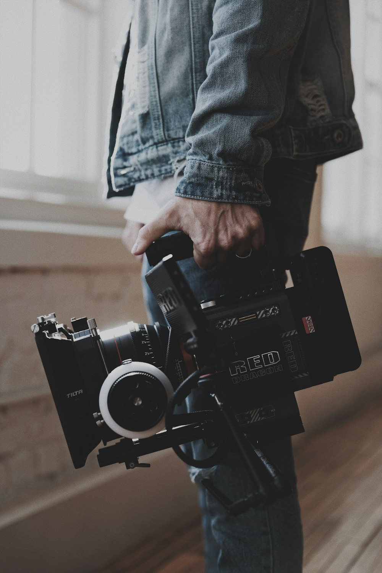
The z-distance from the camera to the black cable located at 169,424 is 37.0 inches.
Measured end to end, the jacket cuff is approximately 4.3 inches.
